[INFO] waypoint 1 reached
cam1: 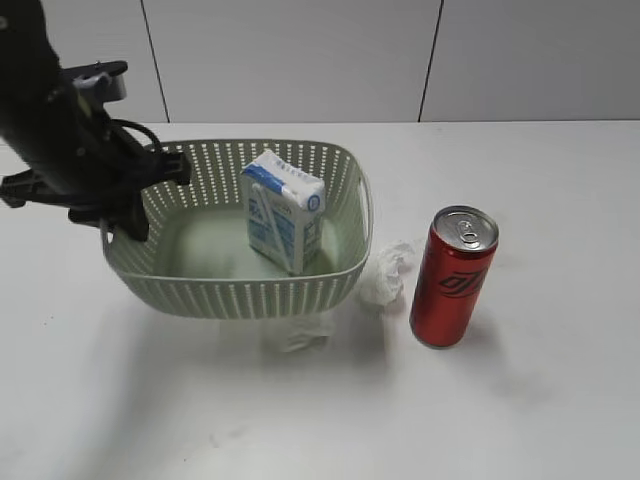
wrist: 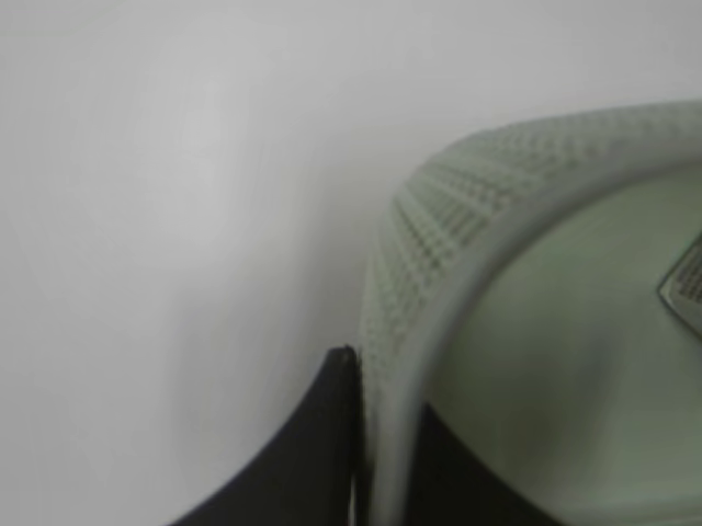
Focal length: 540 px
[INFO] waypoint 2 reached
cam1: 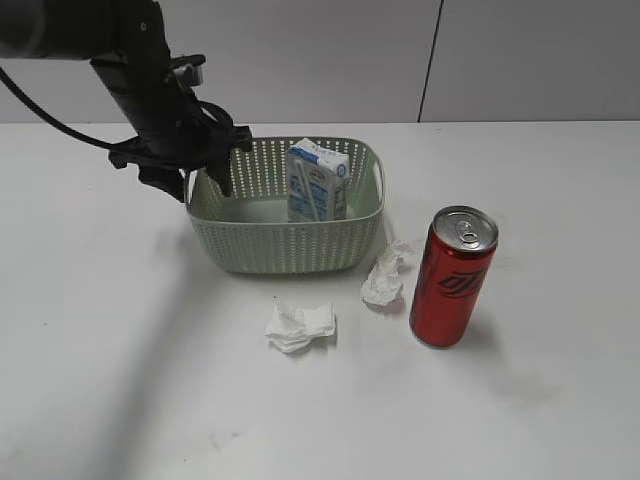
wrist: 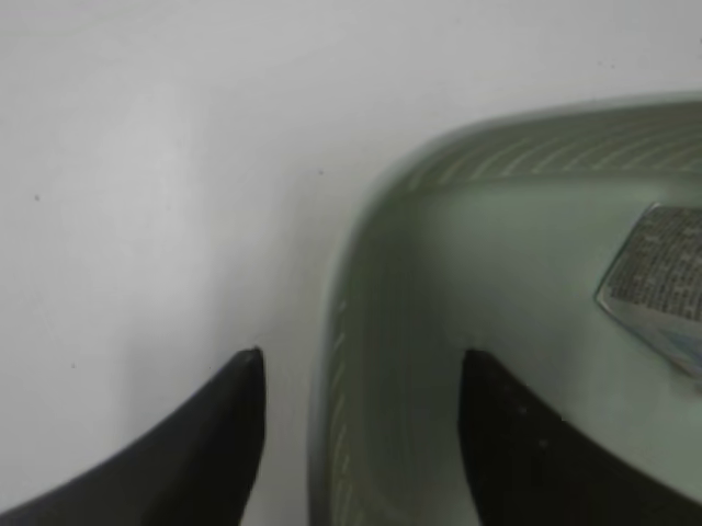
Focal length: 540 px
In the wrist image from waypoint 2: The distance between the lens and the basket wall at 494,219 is 16 cm.
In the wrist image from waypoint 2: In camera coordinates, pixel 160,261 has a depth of 17 cm.
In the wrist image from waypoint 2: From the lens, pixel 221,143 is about 17 cm away.
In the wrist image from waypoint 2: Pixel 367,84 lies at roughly 17 cm from the camera.
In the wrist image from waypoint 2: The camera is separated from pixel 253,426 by 11 cm.
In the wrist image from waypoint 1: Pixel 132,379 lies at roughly 21 cm from the camera.
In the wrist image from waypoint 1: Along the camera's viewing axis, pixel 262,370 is 21 cm out.
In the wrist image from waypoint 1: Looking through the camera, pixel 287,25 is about 20 cm away.
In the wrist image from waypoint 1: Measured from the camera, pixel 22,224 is 19 cm away.
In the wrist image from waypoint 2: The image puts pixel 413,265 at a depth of 16 cm.
